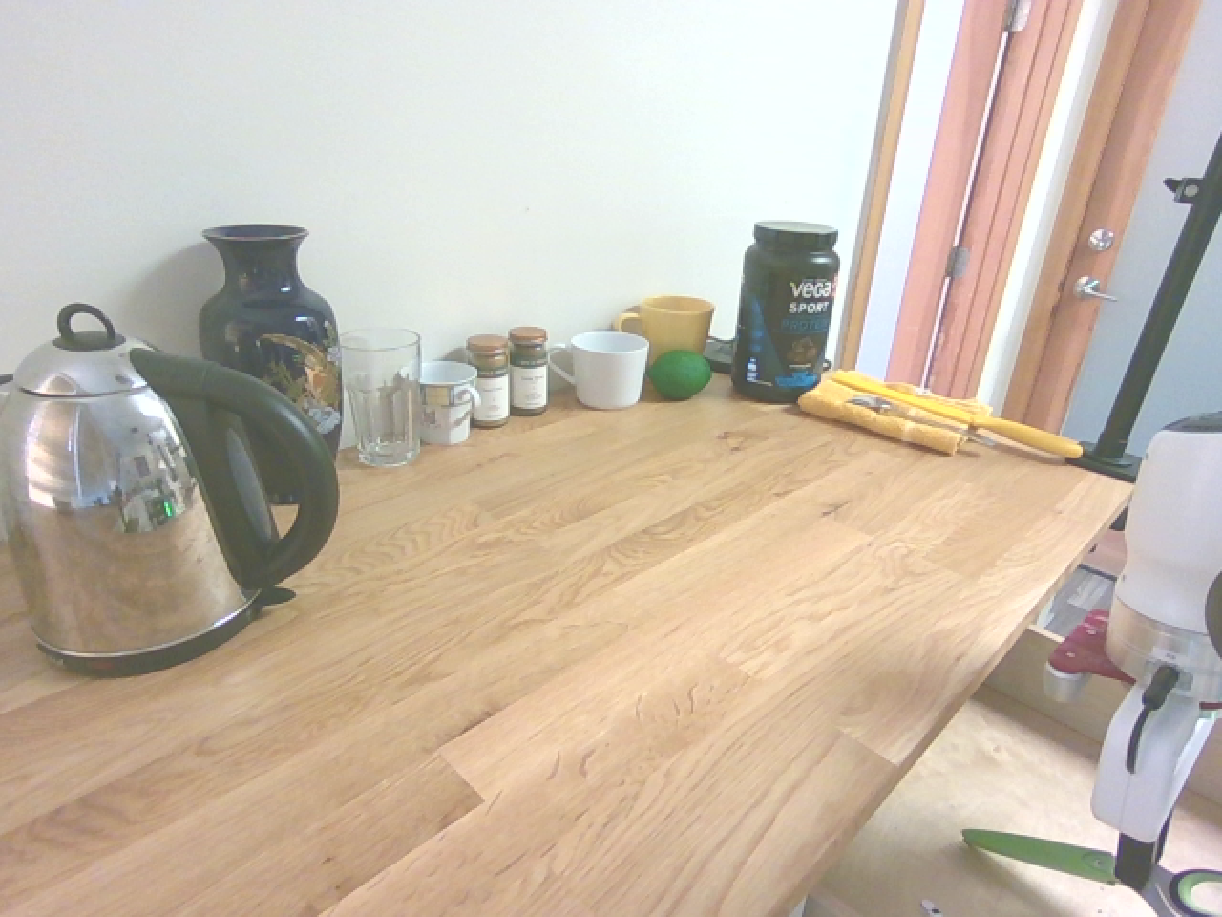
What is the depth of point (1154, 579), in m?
0.470
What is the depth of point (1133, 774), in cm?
44.6
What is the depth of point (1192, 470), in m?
0.442
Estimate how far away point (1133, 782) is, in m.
0.447
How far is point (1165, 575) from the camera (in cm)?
46.2
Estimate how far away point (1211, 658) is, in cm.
45.4
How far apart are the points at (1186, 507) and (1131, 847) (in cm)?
26.4
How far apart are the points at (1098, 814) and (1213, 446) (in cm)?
23.8
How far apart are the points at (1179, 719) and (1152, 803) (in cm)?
5.5
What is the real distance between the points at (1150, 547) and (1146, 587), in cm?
2.9
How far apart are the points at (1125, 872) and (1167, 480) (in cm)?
30.4
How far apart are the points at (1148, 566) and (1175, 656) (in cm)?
5.7
